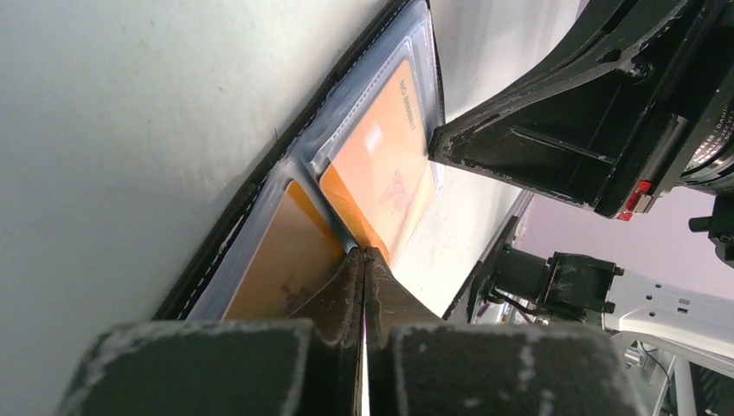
Question: I want to know how far pixel x=67, y=118 is from the camera. In metres, please. Leave out the unit.
Answer: 0.061

Question: How far does pixel x=547, y=393 lie from the point of view of this shot (metres)? Leave out the unit.
Answer: 0.030

Question: what is distance of pixel x=539, y=216 to the camera
In metres, please. Leave out the unit.
Answer: 0.790

Question: What's the depth to pixel x=7, y=295 (metres)? Leave out the unit.
Answer: 0.061

